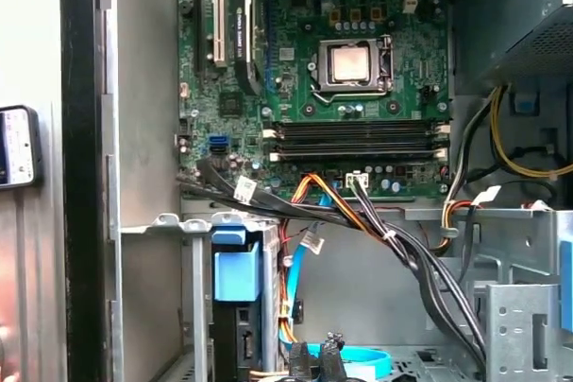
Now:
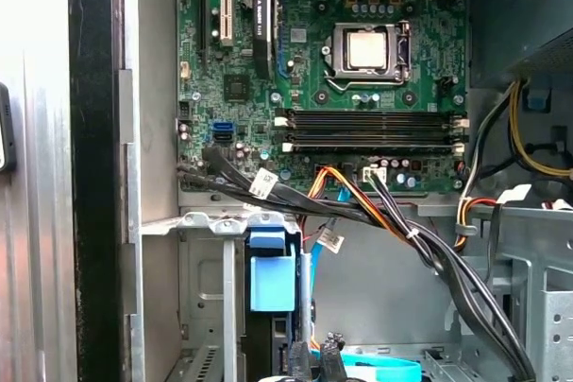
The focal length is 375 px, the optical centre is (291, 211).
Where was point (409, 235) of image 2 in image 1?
[385, 237]
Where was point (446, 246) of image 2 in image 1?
[422, 247]
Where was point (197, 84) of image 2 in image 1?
[196, 102]
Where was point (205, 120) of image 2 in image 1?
[203, 134]
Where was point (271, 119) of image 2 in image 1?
[262, 132]
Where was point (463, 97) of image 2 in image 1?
[447, 104]
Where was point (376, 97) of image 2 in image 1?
[360, 108]
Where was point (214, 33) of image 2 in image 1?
[209, 56]
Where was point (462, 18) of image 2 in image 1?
[443, 29]
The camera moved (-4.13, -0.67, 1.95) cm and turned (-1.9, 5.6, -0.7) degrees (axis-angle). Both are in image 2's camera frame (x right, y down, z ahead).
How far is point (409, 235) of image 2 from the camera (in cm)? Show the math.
Match in image 1: (385, 237)
Lens distortion: small
With the camera's turn undone = (385, 237) rotated by (1.9, -5.6, 0.7) degrees = (346, 225)
Parallax in x = 346 − 409 = -63 px
Pixels from centre = 346 − 291 = 55 px
Depth = (focal length × move right − pixels from centre × move ahead) ÷ parallax = (375 × (-4.13) − 55 × 1.95) ÷ (-63) = (-1548.75 − 107.25) ÷ (-63) = -1656 ÷ (-63) = 26.3 cm
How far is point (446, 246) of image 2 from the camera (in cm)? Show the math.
Match in image 1: (422, 247)
Lens distortion: small
With the camera's turn undone = (422, 247) rotated by (1.9, -5.6, 0.7) degrees = (381, 235)
Parallax in x = 381 − 446 = -65 px
Pixels from centre = 381 − 291 = 90 px
Depth = (focal length × move right − pixels from centre × move ahead) ÷ parallax = (375 × (-4.13) − 90 × 1.95) ÷ (-65) = (-1548.75 − 175.5) ÷ (-65) = -1724.25 ÷ (-65) = 26.5 cm
